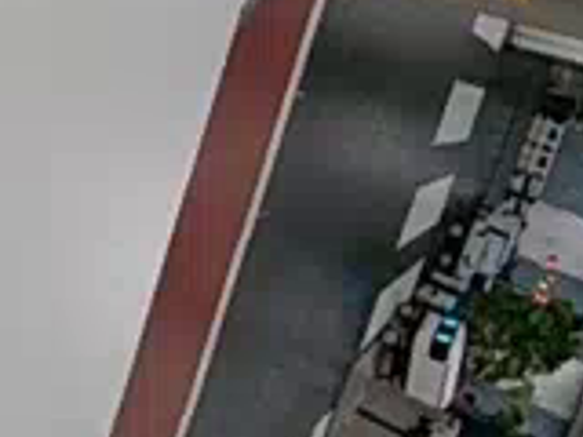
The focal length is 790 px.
the spot at pixel x=74, y=245 camera depth:
1.4 feet
the spot at pixel x=103, y=249 camera depth:
1.5 feet
the spot at pixel x=358, y=424 camera depth:
24.9 feet
the spot at pixel x=56, y=391 camera depth:
1.5 feet
the spot at pixel x=209, y=369 camera depth:
11.3 feet
the spot at pixel x=471, y=253 camera depth:
31.0 feet
